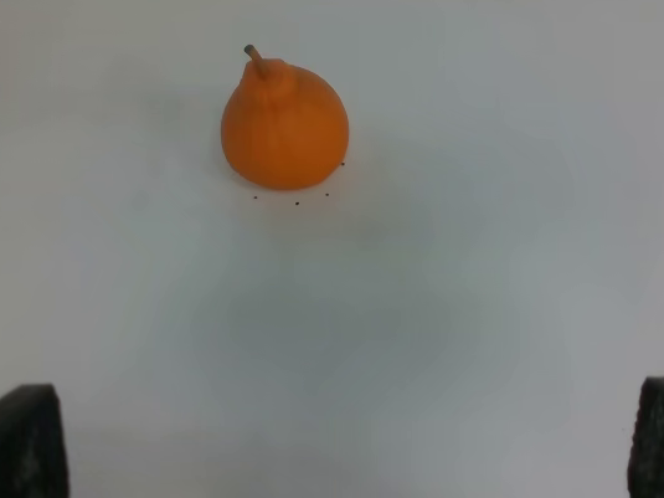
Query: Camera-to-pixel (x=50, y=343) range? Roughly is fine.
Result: 43 cm
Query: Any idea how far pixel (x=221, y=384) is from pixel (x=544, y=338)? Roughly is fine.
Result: 18 cm
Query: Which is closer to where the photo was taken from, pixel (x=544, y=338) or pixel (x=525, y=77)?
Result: pixel (x=544, y=338)
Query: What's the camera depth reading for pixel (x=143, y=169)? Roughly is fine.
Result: 53 cm
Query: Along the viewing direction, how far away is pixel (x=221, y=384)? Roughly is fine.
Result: 41 cm
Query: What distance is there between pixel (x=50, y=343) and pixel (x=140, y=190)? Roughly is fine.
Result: 13 cm
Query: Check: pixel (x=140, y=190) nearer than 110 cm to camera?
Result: yes
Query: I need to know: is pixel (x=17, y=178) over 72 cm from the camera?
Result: no
